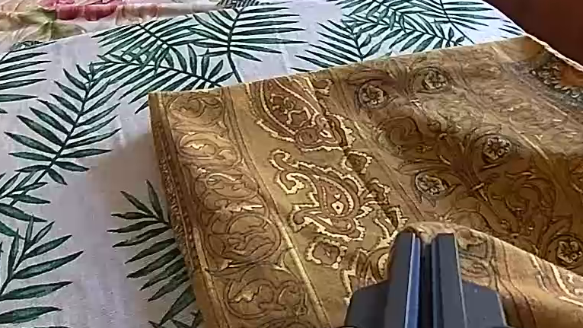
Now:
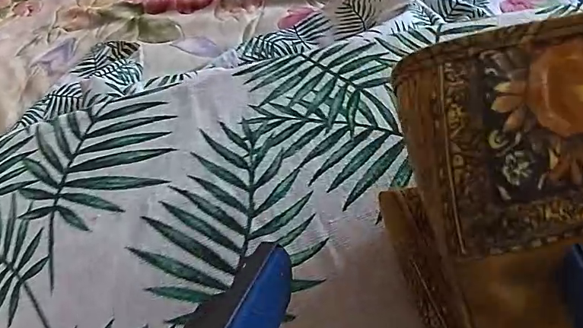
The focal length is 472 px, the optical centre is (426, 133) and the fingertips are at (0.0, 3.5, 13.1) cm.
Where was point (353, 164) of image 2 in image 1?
[150, 88]
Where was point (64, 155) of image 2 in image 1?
out of view
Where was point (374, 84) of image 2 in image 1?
[181, 44]
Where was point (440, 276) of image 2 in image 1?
[168, 134]
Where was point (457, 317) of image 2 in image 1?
[173, 158]
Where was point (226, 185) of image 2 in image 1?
[70, 98]
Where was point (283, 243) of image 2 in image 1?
[93, 130]
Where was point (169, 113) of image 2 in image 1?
[47, 59]
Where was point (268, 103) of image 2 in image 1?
[109, 53]
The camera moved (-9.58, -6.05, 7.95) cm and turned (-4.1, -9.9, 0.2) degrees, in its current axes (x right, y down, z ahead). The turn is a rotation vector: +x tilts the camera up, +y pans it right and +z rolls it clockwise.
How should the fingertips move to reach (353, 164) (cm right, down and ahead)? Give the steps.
In image 1: (150, 88)
Lens distortion: too large to triangulate
Estimated depth: about 20.4 cm
Right of the camera = (x - centre x) * depth / focal length = (353 - 426) * 20.4 / 472 = -3.2 cm
Down from the camera = (y - centre y) * depth / focal length = (164 - 133) * 20.4 / 472 = 1.3 cm
From the fingertips = (right, down, depth) - fingertips = (-3.2, 1.3, 20.4) - (0.0, 3.5, 13.1) = (-3.2, -2.2, 7.3) cm
Between the fingers? no
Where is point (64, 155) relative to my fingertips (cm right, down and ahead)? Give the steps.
In image 1: out of view, so can't triangulate
Estimated depth: about 17.9 cm
Right of the camera: about -17.6 cm
Down from the camera: about 1.1 cm
From the fingertips = (right, down, depth) - fingertips = (-17.6, 1.1, 17.9) - (0.0, 3.5, 13.1) = (-17.6, -2.4, 4.8) cm
Between the fingers? no
